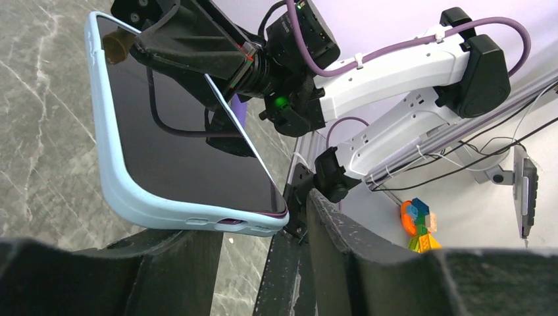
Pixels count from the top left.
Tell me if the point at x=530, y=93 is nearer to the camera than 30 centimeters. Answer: No.
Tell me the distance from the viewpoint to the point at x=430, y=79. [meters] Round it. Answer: Roughly 0.35 meters.
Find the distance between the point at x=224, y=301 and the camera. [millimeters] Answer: Roughly 396 millimeters.
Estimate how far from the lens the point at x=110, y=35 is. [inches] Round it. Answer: Roughly 6 inches.
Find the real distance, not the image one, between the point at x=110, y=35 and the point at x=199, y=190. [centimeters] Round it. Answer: Roughly 11 centimeters.
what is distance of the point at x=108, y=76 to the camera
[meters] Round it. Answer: Roughly 0.12 meters.
